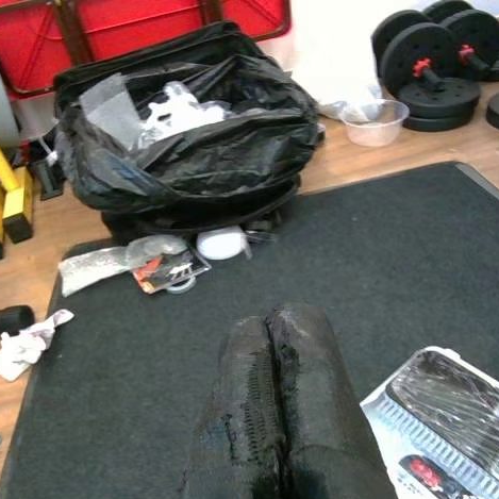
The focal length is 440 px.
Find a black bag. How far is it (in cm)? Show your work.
Position in the image: (213, 176)
Edges: (66, 174), (310, 97)
Apparent span = √((310 - 66)² + (174 - 97)²) = 256 px
Real span ≈ 46.9 cm
Distance from the camera = focal length · real span / apparent span = 440 · 46.9 / 256 = 80.6 cm
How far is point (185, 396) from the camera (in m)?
0.630
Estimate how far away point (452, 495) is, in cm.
46.8
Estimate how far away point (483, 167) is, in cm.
94.6
